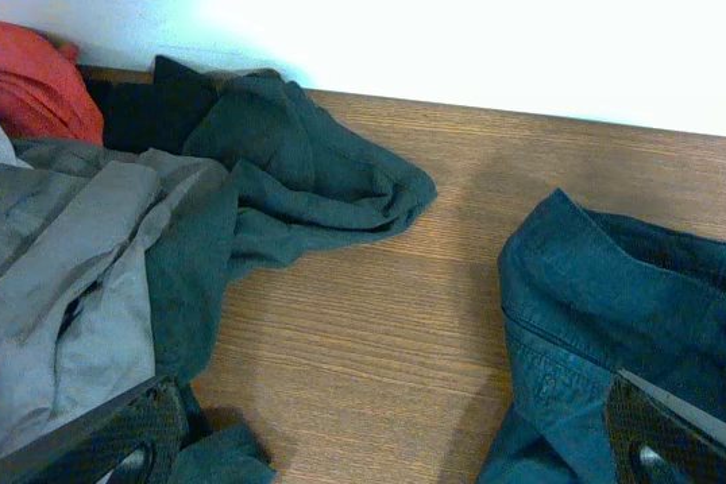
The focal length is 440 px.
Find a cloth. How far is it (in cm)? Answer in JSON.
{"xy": [35, 95], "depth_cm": 36.5}
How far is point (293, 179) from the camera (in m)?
0.344
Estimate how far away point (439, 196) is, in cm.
38.1
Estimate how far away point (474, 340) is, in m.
0.344
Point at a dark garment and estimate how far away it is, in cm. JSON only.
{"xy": [155, 112], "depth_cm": 38.0}
